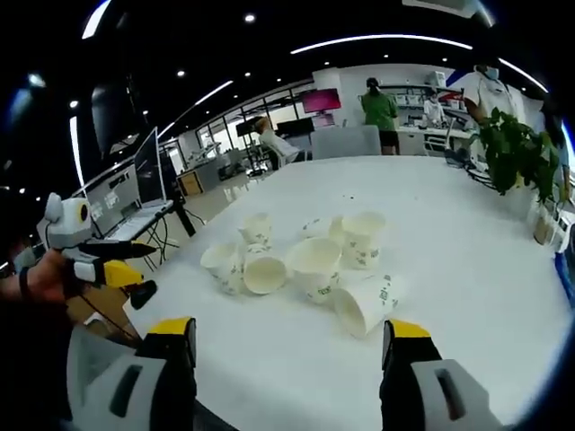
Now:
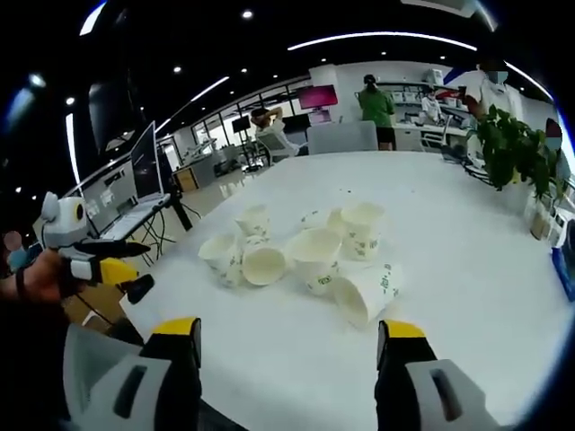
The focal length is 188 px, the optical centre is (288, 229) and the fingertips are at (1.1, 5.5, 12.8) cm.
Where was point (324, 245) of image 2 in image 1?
[324, 255]
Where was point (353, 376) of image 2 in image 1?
[352, 382]
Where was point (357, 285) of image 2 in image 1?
[355, 298]
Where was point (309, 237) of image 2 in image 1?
[310, 246]
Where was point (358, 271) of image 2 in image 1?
[357, 282]
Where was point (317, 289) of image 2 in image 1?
[317, 298]
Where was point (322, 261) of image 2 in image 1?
[321, 273]
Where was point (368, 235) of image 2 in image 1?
[369, 245]
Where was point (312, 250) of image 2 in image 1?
[312, 261]
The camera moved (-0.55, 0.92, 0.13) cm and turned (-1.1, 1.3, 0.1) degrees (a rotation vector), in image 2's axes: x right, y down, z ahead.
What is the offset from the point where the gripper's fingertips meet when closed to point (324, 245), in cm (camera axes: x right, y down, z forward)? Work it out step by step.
Match in image 1: (324, 255)
Lens distortion: small
Without the rotation = (324, 255) rotated by (1.1, -1.3, -0.1) degrees = (320, 251)
Parallax in y = 251 - 245 = 6 px, too small to triangulate
Estimated depth: about 25.7 cm
Right of the camera = (x - centre x) * depth / focal length = (324 - 288) * 25.7 / 188 = 4.9 cm
Down from the camera = (y - centre y) * depth / focal length = (245 - 229) * 25.7 / 188 = 2.2 cm
From the fingertips = (right, down, depth) - fingertips = (4.9, 2.2, 25.7) - (1.1, 5.5, 12.8) = (3.8, -3.3, 12.9) cm
Is that point where the fingertips would close? no
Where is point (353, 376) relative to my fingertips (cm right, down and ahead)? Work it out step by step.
Match in image 1: (352, 382)
Lens distortion: too large to triangulate
Estimated depth: about 15.7 cm
Right of the camera: about 7.4 cm
Down from the camera: about 16.9 cm
From the fingertips = (right, down, depth) - fingertips = (7.4, 16.9, 15.7) - (1.1, 5.5, 12.8) = (6.3, 11.4, 2.9) cm
Is that point where the fingertips would close? no
